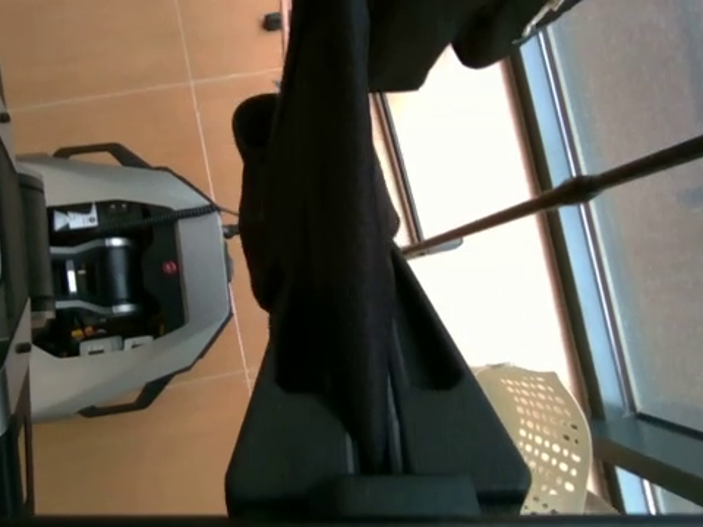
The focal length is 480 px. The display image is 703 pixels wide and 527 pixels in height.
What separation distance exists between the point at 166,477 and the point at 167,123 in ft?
3.14

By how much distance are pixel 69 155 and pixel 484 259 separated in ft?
3.61

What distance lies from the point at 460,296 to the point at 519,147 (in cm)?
46.8

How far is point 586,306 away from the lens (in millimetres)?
1398

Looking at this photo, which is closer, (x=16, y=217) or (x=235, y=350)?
(x=16, y=217)

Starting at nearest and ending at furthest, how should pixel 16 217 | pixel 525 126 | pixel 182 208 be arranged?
1. pixel 16 217
2. pixel 182 208
3. pixel 525 126

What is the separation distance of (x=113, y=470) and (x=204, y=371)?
0.36 meters

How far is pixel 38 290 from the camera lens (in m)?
0.49

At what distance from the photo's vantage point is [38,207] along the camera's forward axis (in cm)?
51.2

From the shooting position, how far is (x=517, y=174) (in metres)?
1.40

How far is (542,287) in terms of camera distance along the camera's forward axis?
139.8cm

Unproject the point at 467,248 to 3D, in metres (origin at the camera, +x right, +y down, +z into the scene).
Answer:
(0.329, -0.042, 1.373)

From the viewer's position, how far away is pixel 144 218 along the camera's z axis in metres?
1.02

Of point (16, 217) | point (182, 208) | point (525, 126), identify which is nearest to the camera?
point (16, 217)

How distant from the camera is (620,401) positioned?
4.632 ft

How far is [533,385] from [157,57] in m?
1.32

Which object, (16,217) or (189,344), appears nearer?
(16,217)

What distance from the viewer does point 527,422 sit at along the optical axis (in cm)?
120.9

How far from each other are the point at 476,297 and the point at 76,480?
120.6 centimetres

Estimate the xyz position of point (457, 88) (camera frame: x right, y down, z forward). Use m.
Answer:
(0.304, -0.503, 1.386)

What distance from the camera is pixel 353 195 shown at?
0.308 ft

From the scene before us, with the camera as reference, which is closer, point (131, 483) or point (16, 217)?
point (16, 217)

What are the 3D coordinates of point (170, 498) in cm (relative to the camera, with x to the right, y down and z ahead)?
(-49.0, 64.0, 122.8)
